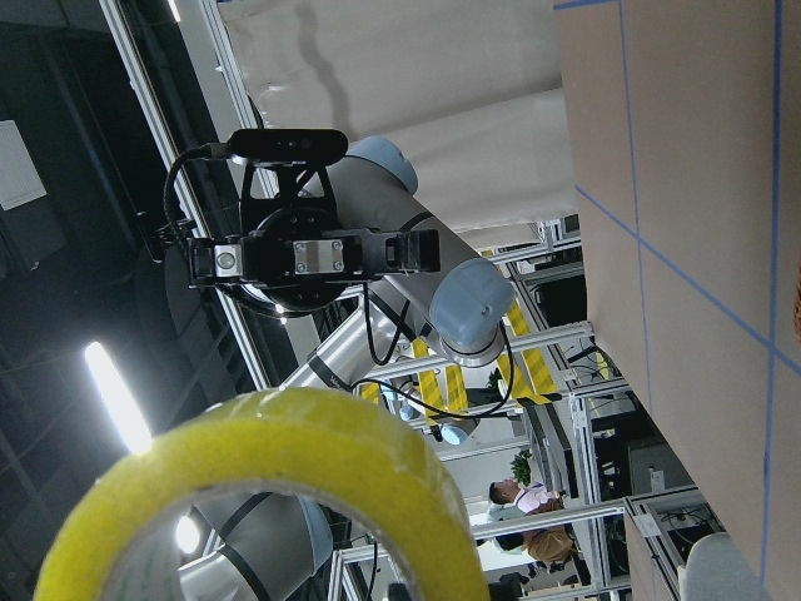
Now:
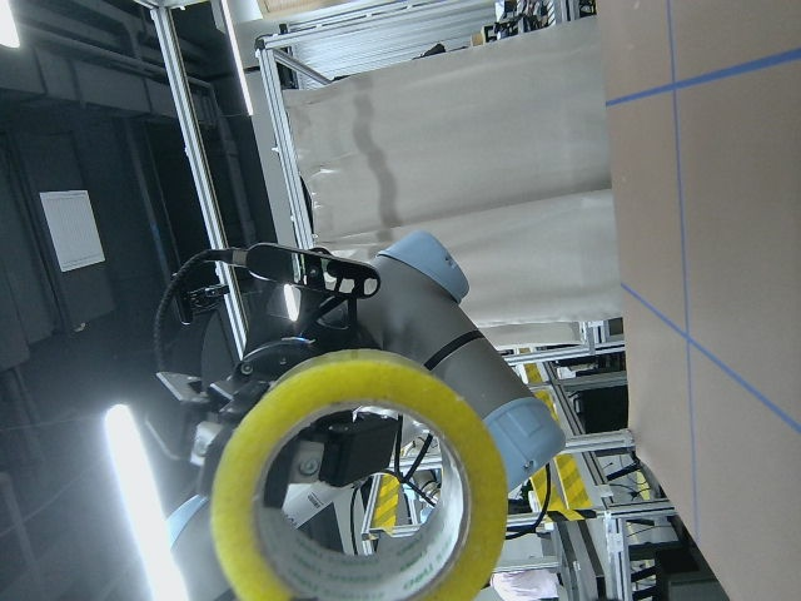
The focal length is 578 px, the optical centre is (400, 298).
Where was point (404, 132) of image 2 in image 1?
[352, 40]
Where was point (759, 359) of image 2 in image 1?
[700, 258]
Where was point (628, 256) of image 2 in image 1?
[582, 160]
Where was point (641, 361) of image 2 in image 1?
[596, 258]
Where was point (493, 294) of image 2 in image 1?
[454, 202]
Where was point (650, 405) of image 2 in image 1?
[605, 298]
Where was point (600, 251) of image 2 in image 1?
[554, 150]
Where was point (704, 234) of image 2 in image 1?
[651, 143]
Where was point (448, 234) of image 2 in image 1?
[406, 145]
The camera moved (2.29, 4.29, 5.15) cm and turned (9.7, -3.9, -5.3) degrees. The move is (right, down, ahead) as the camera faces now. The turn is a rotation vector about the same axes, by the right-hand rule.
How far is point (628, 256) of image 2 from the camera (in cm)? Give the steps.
Match in image 1: (582, 160)
Lens distortion: small
With the camera's turn undone = (582, 160) rotated by (-9.7, 3.9, 5.3) degrees = (629, 277)
Parallax in y = 277 − 256 = 21 px
Pixels from centre = 277 − 298 = -21 px
Depth = (focal length × move down − pixels from centre × move ahead) / parallax = (578 × 4.29 − (-21) × 5.15) / 21 = (2479.62 − (-108.15)) / 21 = 2587.77 / 21 = 123.2 cm
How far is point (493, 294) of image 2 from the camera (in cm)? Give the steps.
Match in image 1: (454, 202)
Lens distortion: small
With the camera's turn undone = (454, 202) rotated by (-9.7, 3.9, 5.3) degrees = (497, 307)
Parallax in y = 307 − 294 = 13 px
Pixels from centre = 307 − 298 = 9 px
Depth = (focal length × move down − pixels from centre × move ahead) / parallax = (578 × 4.29 − 9 × 5.15) / 13 = (2479.62 − 46.35) / 13 = 2433.27 / 13 = 187.2 cm
